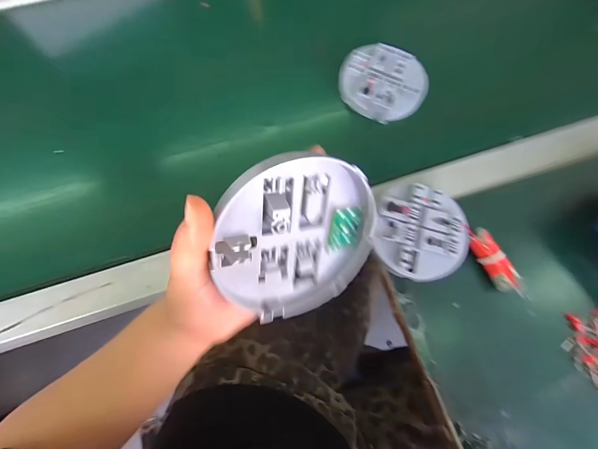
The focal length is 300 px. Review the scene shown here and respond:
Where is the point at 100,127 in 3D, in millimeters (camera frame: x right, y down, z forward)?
(-459, -224, 698)

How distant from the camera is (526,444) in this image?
276 millimetres

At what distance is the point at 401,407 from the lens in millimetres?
464

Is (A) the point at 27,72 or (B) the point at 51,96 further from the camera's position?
(B) the point at 51,96

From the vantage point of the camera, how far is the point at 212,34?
0.534 metres

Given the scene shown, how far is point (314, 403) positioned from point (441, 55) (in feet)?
3.387

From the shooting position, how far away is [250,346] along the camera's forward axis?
43.4cm

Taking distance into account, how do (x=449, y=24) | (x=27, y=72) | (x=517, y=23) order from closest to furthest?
(x=27, y=72), (x=517, y=23), (x=449, y=24)

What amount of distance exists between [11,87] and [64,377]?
602mm

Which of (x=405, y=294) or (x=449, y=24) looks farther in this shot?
(x=449, y=24)

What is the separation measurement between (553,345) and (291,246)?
0.306m

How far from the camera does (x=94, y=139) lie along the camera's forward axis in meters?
0.726

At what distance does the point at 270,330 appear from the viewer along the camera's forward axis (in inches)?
17.93

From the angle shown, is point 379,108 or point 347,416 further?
point 347,416

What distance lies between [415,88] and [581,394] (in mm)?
367

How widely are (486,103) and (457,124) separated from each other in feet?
0.294

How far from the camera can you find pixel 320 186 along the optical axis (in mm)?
180

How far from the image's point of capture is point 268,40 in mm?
567

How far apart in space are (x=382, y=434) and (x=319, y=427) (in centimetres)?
12.3

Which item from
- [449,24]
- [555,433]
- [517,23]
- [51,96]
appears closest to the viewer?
[555,433]

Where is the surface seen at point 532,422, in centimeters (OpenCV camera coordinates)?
(22.3, 18.9, 28.7)

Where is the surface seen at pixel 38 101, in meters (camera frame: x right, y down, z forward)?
(-0.519, -0.246, 0.600)

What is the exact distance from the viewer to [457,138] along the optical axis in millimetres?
908
